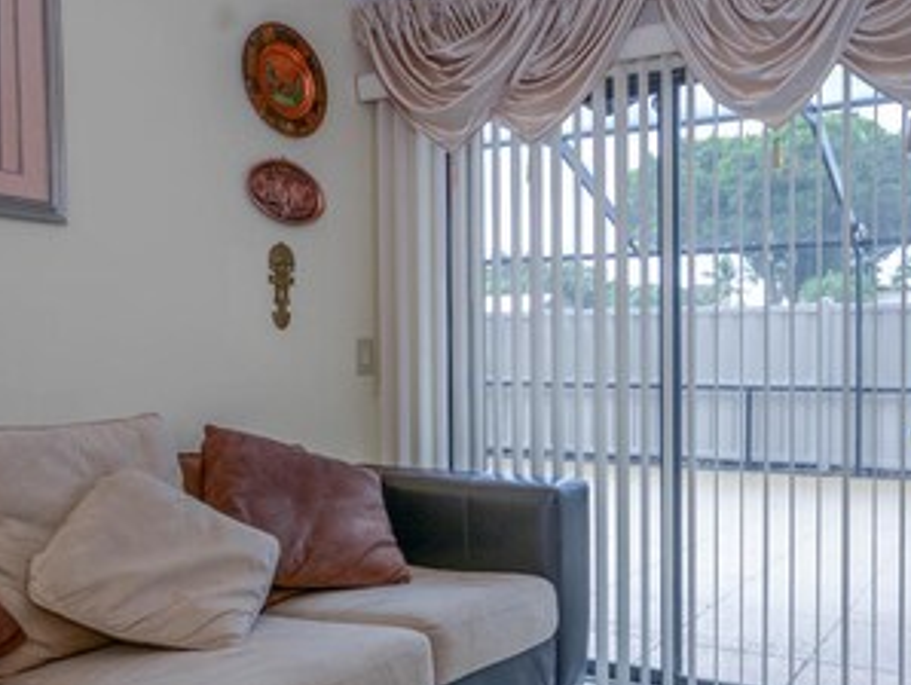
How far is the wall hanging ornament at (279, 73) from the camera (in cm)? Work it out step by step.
Opposite edges: (261, 23), (307, 138)
True size ≈ 38.1 cm
Size in pixels = √((307 − 261)² + (138 − 23)²) = 124 px
Focal length ≈ 1010 px
Depth = focal length × true size ÷ size in pixels = 1010 × 38.1 ÷ 124 = 310.3 cm
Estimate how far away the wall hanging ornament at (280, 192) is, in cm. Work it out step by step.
Opposite edges: (244, 190), (324, 190)
True size ≈ 24.8 cm
Size in pixels = 324 − 244 = 80 px
Depth = focal length × true size ÷ size in pixels = 1010 × 24.8 ÷ 80 = 313.1 cm
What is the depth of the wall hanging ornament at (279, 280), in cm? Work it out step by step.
Opposite edges: (280, 241), (280, 330)
True size ≈ 27.8 cm
Size in pixels = 330 − 241 = 89 px
Depth = focal length × true size ÷ size in pixels = 1010 × 27.8 ÷ 89 = 315.5 cm
